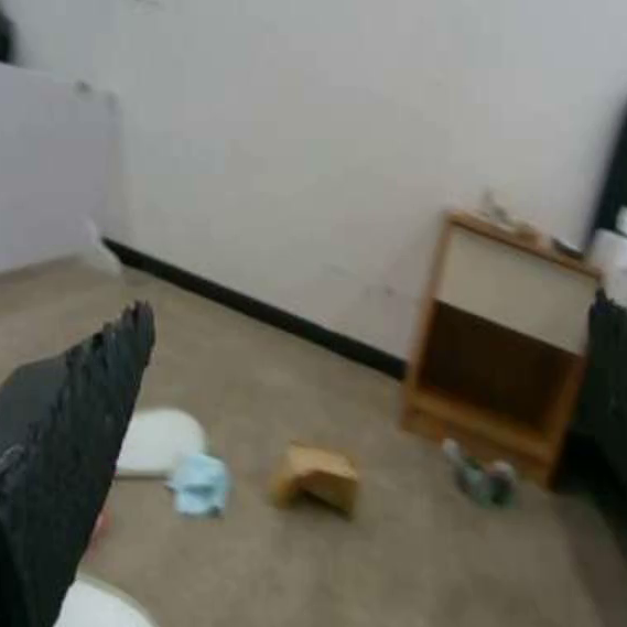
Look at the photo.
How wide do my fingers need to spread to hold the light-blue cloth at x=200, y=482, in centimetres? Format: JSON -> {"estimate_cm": 10.3}
